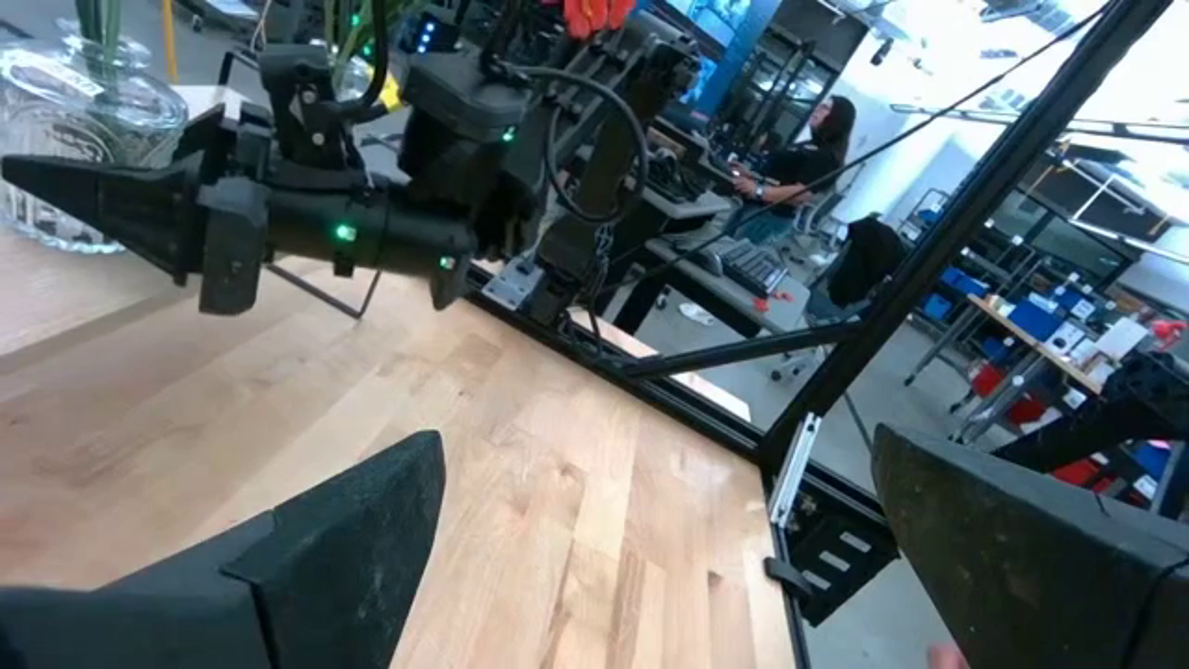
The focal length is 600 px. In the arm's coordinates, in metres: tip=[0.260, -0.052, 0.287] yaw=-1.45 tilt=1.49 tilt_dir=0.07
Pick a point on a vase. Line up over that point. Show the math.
Vase: at (88, 110)
Going straight down, the gripper lands: below the image
Offset right in the image ≈ -0.220 m
Offset up in the image ≈ 0.184 m
Image right, in the arm's axes = (cos(yaw), sin(yaw)) = (cos(-1.45), sin(-1.45)) = (0.121, -0.993)
Image up, in the arm's axes = (-sin(yaw), cos(yaw)) = (0.993, 0.121)
Move = offset right × image right + offset up × image up = -0.220 × (0.121, -0.993) + 0.184 × (0.993, 0.121) = (0.156, 0.241) m
Goal = tip + move = (0.260, -0.052) + (0.156, 0.241) = (0.416, 0.189) m
Distance to move = √(0.156² + 0.241²) = 0.287 m
Lined up before moving (within 0.02 m)? 0.287 ≥ 0.02, so no
